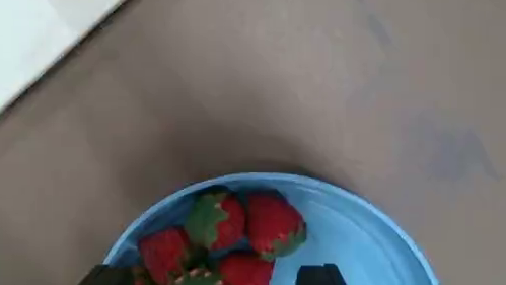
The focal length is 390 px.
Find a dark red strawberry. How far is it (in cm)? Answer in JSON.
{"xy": [275, 224], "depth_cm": 20.0}
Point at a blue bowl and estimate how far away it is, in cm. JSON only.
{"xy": [387, 273], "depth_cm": 22.2}
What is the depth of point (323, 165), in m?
0.22
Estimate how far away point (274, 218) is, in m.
0.20
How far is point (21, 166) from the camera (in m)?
0.23
